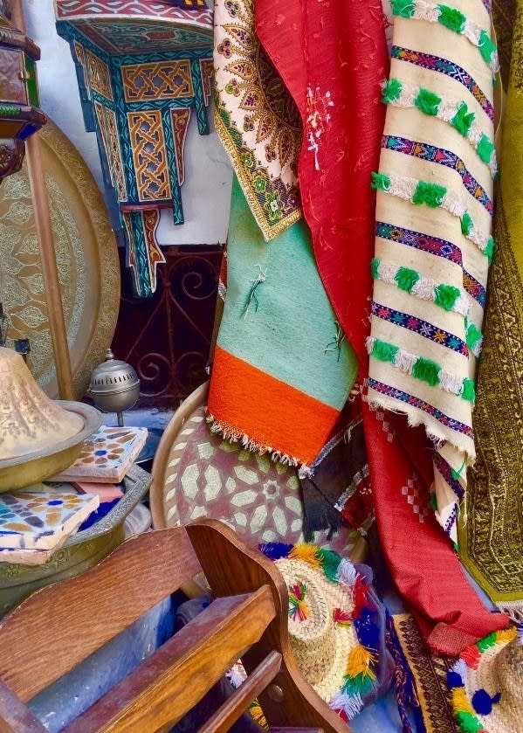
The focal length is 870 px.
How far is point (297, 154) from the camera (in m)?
2.073
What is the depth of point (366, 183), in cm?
204.8
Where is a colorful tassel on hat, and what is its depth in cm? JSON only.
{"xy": [360, 671], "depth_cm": 185.0}
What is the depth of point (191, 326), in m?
2.423
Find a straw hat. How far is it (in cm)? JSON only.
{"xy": [334, 625], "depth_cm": 190.8}
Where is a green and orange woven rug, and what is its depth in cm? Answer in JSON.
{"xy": [276, 345], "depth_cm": 209.3}
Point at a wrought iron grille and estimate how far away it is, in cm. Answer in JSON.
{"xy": [170, 323], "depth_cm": 241.6}
